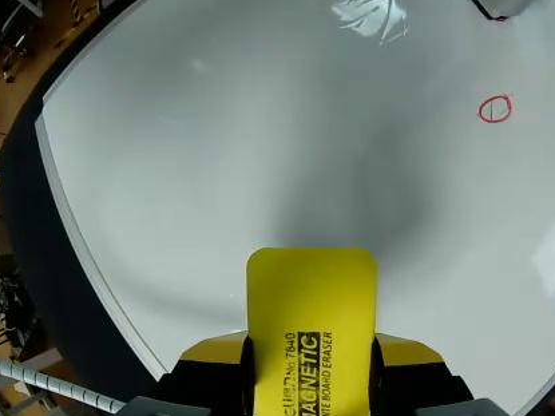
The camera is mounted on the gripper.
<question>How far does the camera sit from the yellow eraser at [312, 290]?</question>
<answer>9.4 cm</answer>
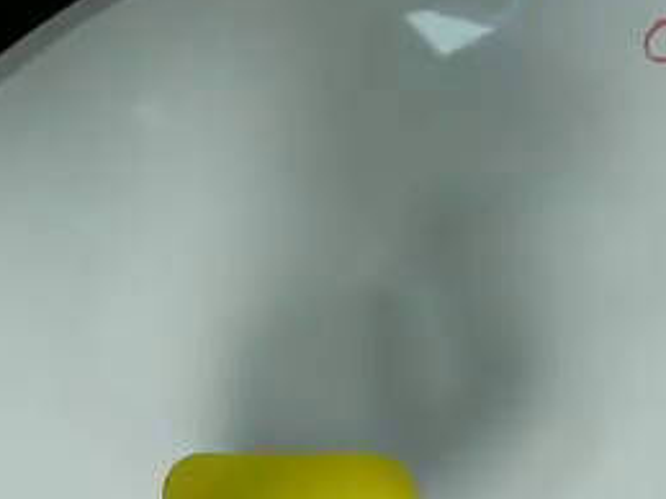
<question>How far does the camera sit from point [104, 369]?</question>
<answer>16.9 cm</answer>
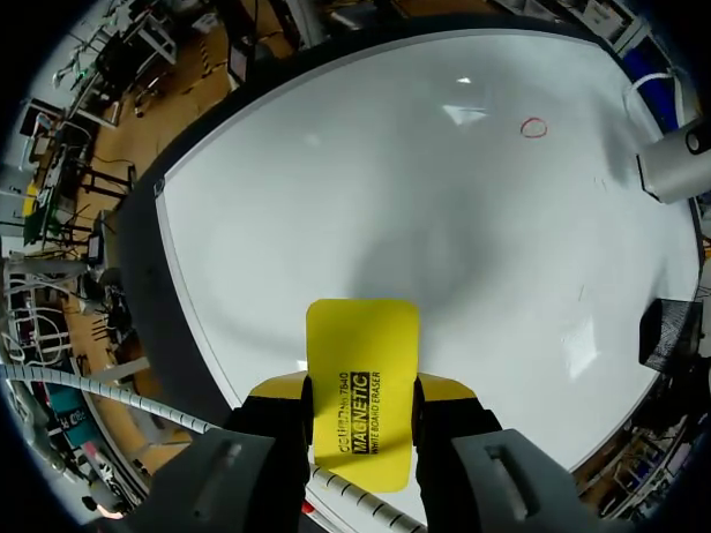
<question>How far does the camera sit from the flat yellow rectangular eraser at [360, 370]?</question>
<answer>9.0 cm</answer>
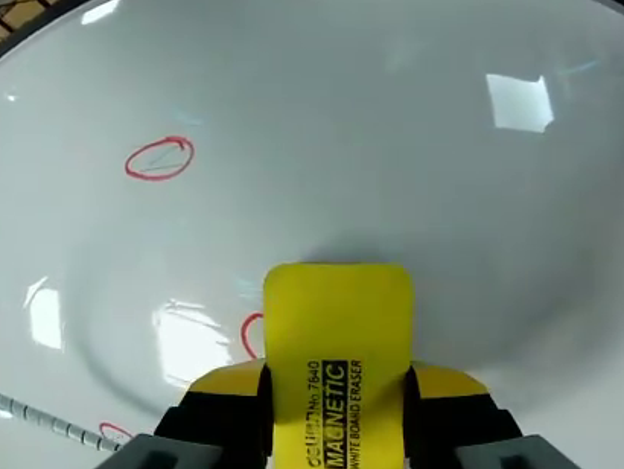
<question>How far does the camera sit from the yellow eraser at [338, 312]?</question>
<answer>9.5 cm</answer>
